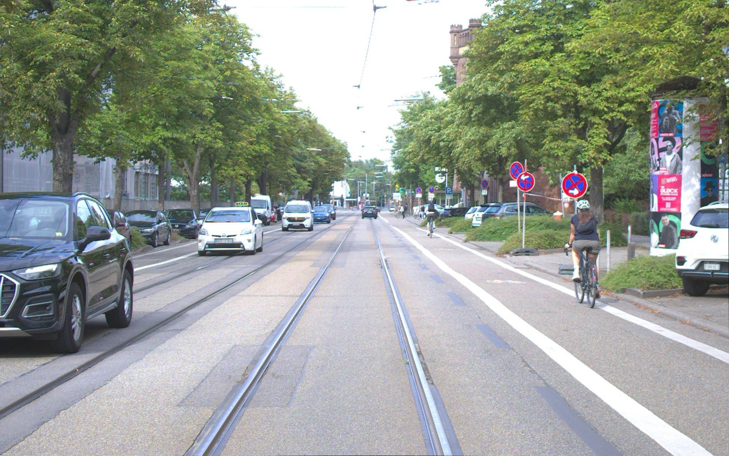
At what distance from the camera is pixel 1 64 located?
1306 inches

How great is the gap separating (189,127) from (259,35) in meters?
11.3

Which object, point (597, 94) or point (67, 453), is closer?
point (67, 453)

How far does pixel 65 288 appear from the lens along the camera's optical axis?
43.2 feet

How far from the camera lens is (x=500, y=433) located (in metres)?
8.74

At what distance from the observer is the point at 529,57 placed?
144 feet

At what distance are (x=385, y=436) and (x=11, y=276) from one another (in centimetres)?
582

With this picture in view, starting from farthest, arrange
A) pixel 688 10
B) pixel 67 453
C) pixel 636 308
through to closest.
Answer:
pixel 688 10 → pixel 636 308 → pixel 67 453

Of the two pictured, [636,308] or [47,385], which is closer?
[47,385]

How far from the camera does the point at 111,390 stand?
10526 millimetres

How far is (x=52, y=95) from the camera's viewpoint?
108 feet

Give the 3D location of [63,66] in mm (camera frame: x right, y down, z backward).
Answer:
(-7593, -3971, -33120)

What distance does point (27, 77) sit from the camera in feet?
109

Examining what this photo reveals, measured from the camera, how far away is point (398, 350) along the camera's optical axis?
44.6ft

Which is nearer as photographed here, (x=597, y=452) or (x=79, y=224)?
(x=597, y=452)

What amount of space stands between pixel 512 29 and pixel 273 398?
35.2 m

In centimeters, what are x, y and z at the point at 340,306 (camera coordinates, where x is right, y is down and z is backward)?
(-32, 123, -1945)

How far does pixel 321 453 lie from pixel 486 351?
19.3ft

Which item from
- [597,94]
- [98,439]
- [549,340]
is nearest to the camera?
[98,439]

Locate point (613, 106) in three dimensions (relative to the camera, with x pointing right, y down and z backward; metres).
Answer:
(8.01, -3.69, -41.45)

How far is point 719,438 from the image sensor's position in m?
8.81

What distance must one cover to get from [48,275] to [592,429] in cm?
620

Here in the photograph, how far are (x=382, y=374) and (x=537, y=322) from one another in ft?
19.6
